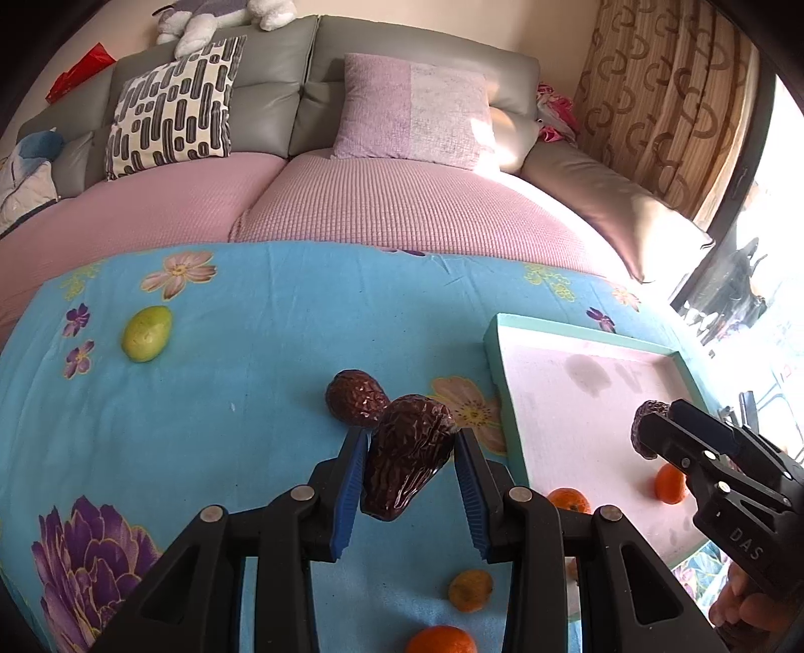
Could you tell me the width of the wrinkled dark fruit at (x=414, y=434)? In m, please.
Around 0.028 meters.
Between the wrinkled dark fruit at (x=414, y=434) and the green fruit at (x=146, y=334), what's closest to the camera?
The wrinkled dark fruit.
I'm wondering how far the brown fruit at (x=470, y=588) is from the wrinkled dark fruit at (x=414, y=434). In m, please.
Around 0.095 meters.
